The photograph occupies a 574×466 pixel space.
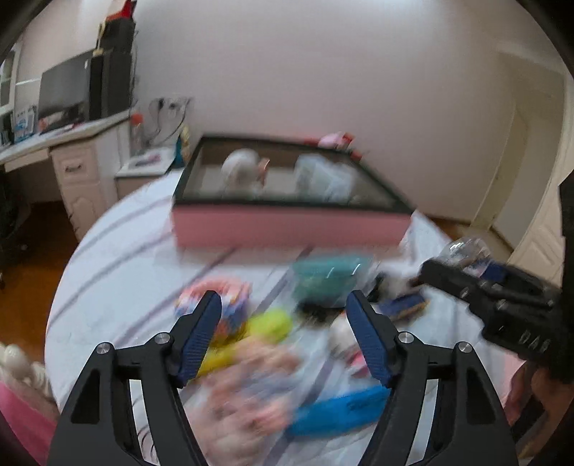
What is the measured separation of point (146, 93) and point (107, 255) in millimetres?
1327

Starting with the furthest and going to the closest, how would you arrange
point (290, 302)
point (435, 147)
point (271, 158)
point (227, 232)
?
point (435, 147), point (271, 158), point (227, 232), point (290, 302)

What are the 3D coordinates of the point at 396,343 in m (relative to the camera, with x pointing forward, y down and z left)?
(0.068, 0.041, -0.043)

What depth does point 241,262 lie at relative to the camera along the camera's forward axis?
0.20m

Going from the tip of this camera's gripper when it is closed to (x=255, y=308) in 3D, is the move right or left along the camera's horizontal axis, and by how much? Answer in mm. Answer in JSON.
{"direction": "left", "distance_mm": 21}

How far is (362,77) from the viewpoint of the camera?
112.7cm

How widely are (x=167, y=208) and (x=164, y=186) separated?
6.5 centimetres

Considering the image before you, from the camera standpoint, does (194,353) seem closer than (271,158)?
Yes

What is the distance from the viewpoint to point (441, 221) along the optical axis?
7.185 feet

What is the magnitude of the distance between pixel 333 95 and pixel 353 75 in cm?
21.2

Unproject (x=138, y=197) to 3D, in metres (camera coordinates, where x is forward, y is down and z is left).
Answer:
(0.260, -0.054, 0.200)

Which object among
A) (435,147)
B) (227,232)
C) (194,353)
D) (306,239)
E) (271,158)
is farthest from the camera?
(435,147)

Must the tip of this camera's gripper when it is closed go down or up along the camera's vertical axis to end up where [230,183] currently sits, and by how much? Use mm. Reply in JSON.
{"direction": "up", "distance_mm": 93}

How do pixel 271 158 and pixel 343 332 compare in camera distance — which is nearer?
pixel 343 332

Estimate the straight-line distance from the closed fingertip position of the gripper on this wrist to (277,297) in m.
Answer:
0.05

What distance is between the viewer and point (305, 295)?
17.0 cm

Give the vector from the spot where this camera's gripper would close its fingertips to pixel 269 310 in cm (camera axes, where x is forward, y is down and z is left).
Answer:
(3.7, 2.4, 0.9)

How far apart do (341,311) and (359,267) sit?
0.129 feet

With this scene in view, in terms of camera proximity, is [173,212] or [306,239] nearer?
[173,212]

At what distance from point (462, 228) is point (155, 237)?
3251 mm

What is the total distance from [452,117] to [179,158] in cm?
226.2

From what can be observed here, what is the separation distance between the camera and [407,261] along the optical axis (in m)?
0.25

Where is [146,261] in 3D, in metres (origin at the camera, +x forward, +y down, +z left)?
(0.180, 0.024, 0.127)

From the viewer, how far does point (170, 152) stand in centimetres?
110.6

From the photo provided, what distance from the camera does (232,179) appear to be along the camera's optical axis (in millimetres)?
235

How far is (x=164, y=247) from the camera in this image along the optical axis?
0.20m

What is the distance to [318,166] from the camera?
0.908 ft
